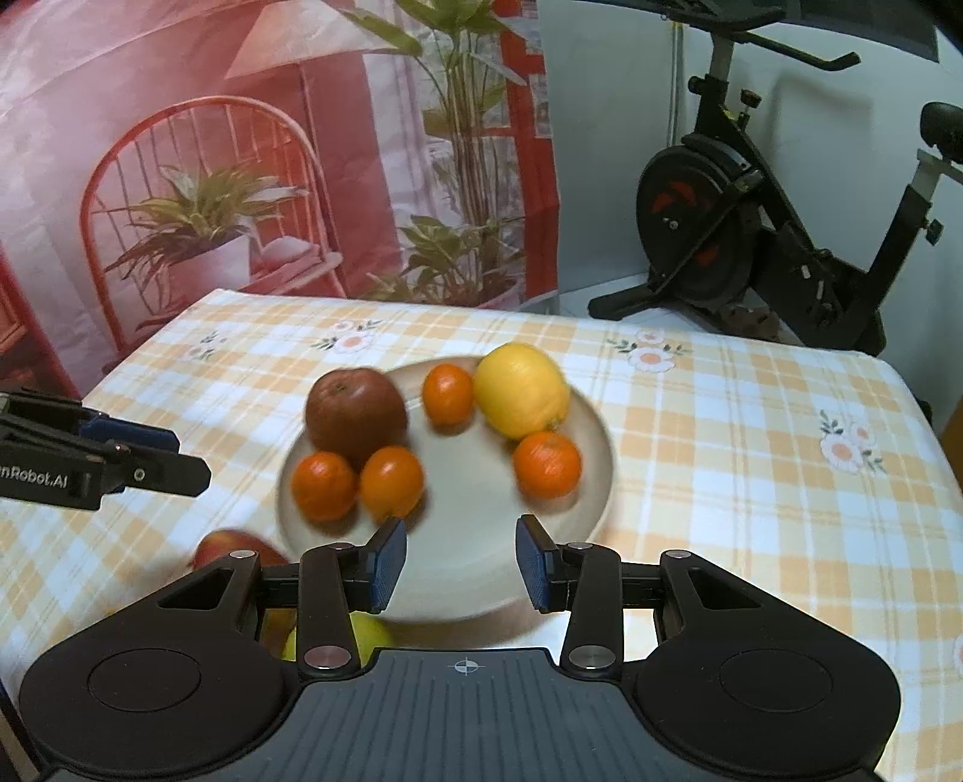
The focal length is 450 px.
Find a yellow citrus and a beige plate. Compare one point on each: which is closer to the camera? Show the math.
Yellow citrus: pixel (523, 394), depth ≈ 25.0 cm
Beige plate: pixel (459, 571), depth ≈ 22.0 cm
Compare the depths: 22.0 < 25.0
Closer to the camera: beige plate
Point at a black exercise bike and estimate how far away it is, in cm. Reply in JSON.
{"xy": [707, 191], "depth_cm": 92.0}
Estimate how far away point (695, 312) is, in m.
1.231
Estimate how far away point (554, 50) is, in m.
0.899
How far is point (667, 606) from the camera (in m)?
0.075
